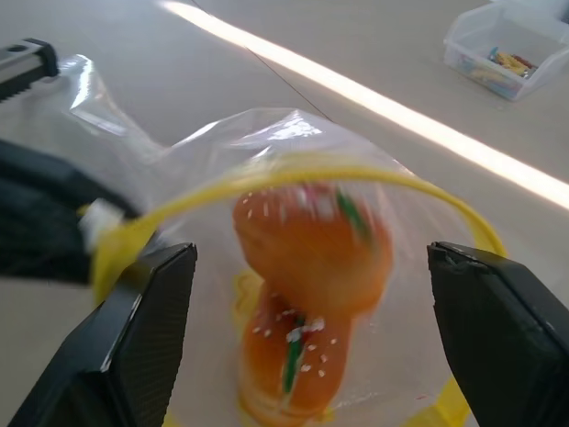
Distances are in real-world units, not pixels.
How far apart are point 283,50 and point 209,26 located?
9.0cm

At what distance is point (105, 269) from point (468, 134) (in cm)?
31.6

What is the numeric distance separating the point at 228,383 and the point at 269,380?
0.041m

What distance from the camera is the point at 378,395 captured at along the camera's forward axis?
0.167 metres

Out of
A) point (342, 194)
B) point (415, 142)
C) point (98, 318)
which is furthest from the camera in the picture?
point (415, 142)

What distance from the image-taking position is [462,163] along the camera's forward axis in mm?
290

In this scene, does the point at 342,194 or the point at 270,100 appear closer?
the point at 342,194

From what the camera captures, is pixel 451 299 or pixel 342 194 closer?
pixel 451 299

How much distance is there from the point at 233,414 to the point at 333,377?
0.187 ft

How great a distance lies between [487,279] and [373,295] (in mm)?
66

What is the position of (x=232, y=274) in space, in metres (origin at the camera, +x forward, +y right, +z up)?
(0.199, -0.029, -0.033)

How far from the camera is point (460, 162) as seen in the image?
11.43 inches

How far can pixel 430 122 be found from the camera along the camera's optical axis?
322 millimetres

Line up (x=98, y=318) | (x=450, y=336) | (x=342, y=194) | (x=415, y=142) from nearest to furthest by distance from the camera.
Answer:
(x=98, y=318) → (x=450, y=336) → (x=342, y=194) → (x=415, y=142)

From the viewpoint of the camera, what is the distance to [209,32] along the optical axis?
383 millimetres

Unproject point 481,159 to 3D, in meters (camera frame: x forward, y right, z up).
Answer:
(0.296, 0.160, 0.044)

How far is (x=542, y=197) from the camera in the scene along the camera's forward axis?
0.273m

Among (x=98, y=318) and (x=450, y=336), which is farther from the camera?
(x=450, y=336)

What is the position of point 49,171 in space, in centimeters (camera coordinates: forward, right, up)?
(9.5, -6.3, 1.1)

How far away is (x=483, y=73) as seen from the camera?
0.367m

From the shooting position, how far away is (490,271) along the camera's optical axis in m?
0.074

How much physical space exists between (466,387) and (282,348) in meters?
0.074

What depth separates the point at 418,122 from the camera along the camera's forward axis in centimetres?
31.9
